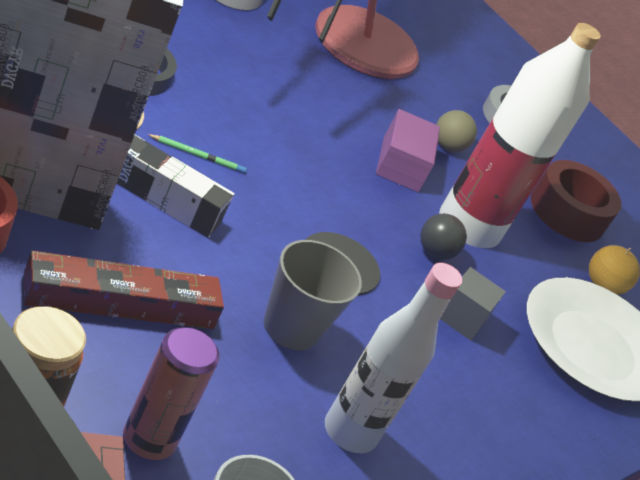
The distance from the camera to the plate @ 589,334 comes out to 1.6 m.
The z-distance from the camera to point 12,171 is 1.4 m.
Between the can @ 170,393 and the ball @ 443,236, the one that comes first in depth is the can.
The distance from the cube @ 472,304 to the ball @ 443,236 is 0.1 m.
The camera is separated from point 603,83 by 3.7 m.
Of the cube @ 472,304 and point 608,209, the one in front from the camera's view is the cube @ 472,304.
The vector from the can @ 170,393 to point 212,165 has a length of 0.5 m.
